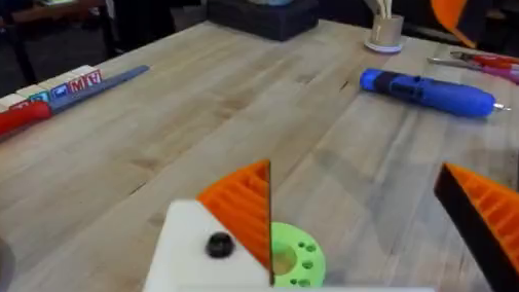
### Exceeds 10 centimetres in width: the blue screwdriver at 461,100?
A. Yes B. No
B

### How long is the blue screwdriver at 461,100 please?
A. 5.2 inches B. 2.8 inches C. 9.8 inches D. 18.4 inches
C

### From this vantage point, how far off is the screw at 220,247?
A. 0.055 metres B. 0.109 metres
B

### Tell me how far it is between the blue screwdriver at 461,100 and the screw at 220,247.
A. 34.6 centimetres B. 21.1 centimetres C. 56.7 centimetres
C

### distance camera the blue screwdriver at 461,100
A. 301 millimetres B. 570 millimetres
B

